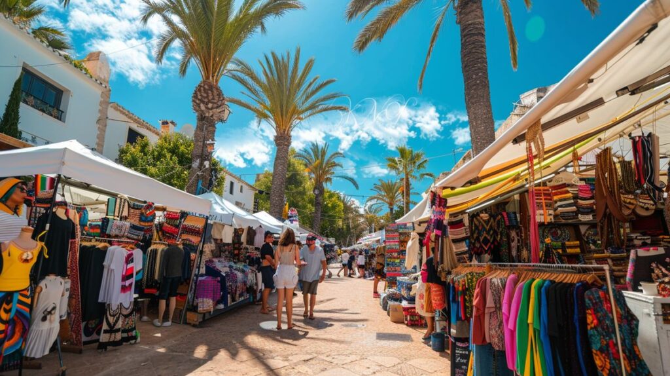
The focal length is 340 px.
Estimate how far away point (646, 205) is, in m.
4.02
